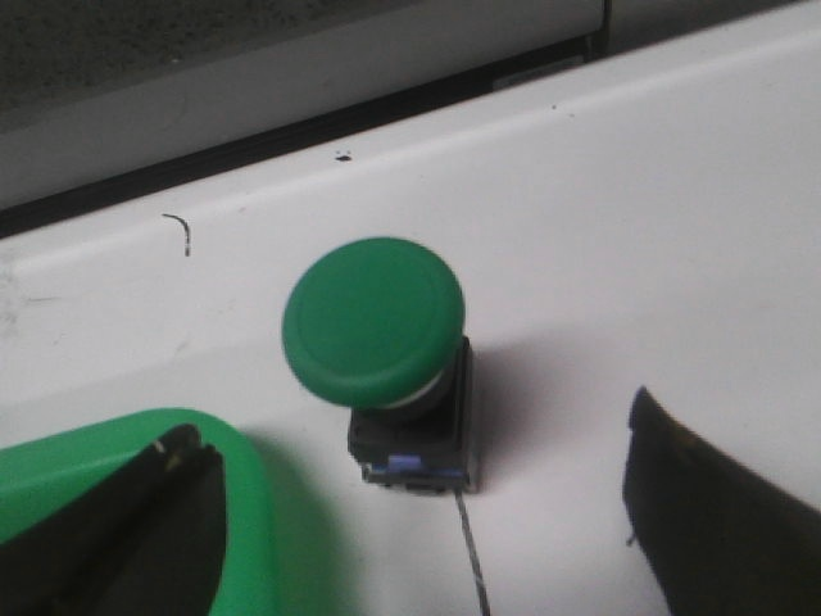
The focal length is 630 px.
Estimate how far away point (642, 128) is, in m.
0.236
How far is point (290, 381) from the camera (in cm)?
20.2
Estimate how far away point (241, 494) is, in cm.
15.5
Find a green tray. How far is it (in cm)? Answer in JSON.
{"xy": [46, 471], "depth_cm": 16.7}
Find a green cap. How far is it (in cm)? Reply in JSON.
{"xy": [375, 315], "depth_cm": 12.6}
